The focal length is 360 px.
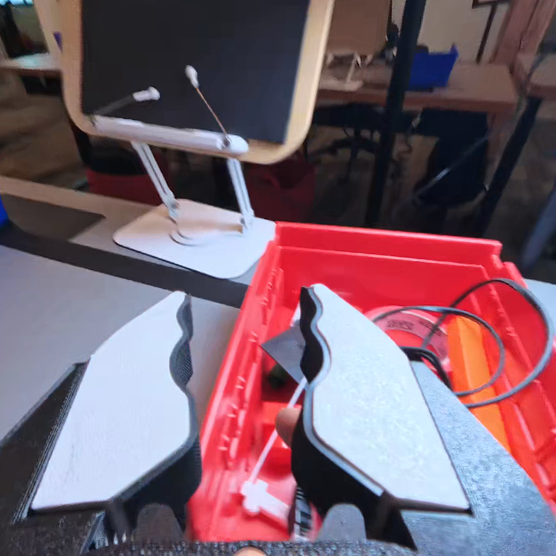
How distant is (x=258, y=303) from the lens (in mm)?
303

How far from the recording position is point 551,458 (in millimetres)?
227

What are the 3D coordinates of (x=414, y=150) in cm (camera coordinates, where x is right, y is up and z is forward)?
(106.3, 97.7, 312.5)

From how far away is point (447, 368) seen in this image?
1.091 feet

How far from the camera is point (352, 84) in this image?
4.937 ft

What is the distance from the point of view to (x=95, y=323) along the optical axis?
0.399 meters

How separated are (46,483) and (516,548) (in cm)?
7.8

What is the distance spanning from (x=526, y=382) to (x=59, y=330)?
0.429 meters

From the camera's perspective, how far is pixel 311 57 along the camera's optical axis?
1.217 ft

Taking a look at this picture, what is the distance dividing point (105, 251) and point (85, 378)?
49.2 centimetres

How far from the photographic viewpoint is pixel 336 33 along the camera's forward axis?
1.520 metres

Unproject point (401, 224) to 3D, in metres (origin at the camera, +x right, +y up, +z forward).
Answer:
(0.671, 0.271, 2.125)

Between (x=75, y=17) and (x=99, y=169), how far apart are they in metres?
1.693

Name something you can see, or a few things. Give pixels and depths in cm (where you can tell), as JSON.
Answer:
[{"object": "white zip tie", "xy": [267, 489]}, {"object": "red bin", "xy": [403, 265], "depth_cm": 38.2}]

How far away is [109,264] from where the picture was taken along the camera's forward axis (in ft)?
1.623
